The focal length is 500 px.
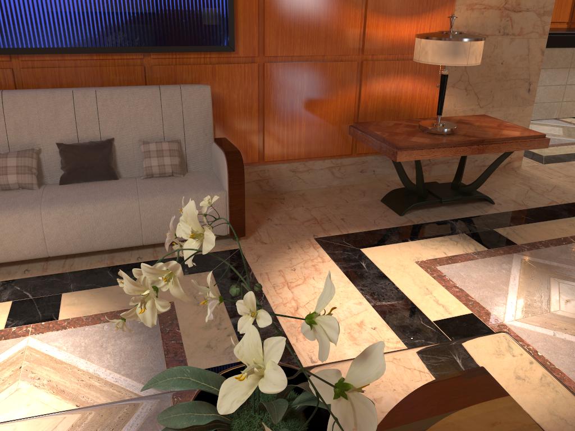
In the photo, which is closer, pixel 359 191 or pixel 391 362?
pixel 391 362

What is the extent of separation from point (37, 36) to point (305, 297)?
7.43ft

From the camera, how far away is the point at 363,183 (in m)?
4.31

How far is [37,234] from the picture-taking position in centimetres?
279

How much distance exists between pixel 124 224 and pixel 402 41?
99.4 inches

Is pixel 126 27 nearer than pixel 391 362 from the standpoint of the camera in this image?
No

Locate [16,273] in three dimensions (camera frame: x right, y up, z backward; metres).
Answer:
(-1.54, -0.44, -2.83)

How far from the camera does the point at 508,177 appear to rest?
4546mm

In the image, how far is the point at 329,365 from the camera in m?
1.46

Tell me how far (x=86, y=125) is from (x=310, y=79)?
164 cm

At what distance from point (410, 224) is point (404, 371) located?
2206 millimetres

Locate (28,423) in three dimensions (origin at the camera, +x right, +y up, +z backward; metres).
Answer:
(-0.65, -0.57, -1.24)

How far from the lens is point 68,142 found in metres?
3.09

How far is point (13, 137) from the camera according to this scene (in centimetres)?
298

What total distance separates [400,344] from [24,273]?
211 centimetres

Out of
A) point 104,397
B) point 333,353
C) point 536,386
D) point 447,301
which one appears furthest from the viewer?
point 447,301

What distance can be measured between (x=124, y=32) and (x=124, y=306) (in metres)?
1.76

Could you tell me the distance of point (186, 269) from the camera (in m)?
2.91

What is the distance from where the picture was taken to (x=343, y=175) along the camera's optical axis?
4.24 metres

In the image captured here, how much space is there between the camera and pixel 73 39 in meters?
3.12

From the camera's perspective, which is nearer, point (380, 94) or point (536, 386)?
point (536, 386)

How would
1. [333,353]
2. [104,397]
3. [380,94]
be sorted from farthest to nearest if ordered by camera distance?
[380,94] > [333,353] > [104,397]

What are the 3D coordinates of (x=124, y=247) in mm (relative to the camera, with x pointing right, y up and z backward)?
(-987, -312, -3011)
